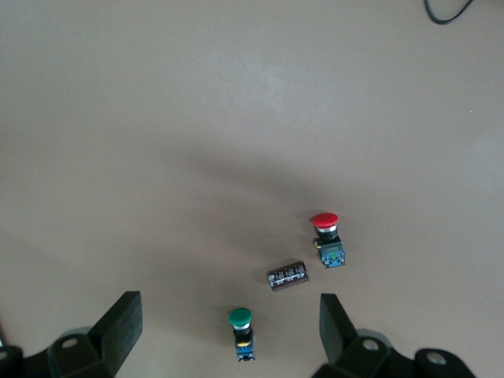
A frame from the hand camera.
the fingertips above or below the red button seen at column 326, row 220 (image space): Below.
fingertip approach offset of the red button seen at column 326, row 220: 29 centimeters.
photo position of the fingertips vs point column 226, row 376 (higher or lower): Higher.
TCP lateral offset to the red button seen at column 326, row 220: Right by 12 centimeters.
